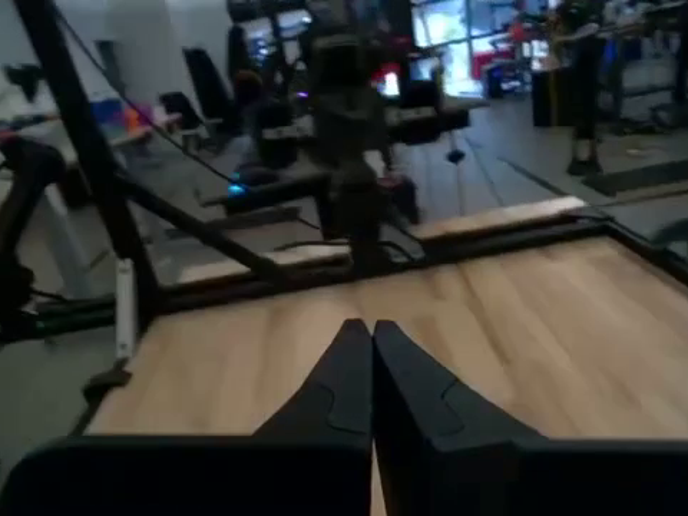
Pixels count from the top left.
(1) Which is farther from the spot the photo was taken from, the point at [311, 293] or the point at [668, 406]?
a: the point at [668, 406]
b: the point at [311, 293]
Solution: b
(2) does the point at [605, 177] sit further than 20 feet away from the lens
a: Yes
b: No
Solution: b
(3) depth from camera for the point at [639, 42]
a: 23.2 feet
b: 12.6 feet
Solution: b
